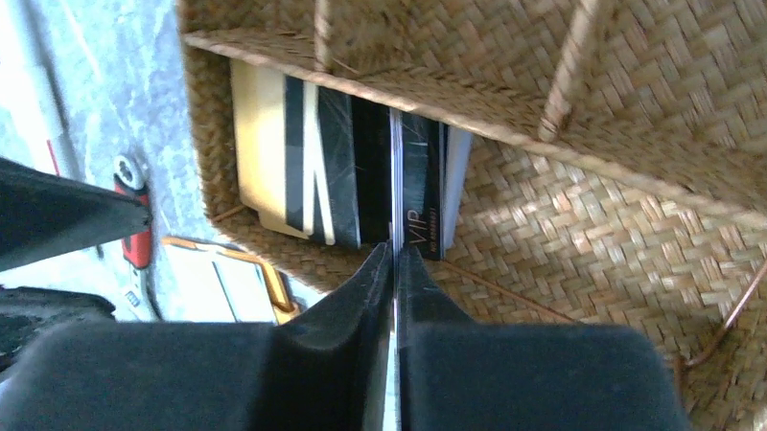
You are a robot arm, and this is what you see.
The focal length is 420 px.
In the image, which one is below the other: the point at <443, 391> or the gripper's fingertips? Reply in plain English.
The point at <443, 391> appears below the gripper's fingertips in the image.

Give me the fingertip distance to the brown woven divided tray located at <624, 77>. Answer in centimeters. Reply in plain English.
Distance from the fingertips to the brown woven divided tray located at <624, 77>: 10.7 cm.

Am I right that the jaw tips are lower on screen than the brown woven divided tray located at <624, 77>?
Yes.

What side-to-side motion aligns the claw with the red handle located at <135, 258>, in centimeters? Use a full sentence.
The lateral offset of the red handle located at <135, 258> from the gripper fingertips is 27.4 cm to the left.

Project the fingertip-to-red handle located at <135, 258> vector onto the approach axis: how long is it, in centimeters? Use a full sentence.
To be level with the red handle located at <135, 258>, the gripper must still advance 13.9 cm.

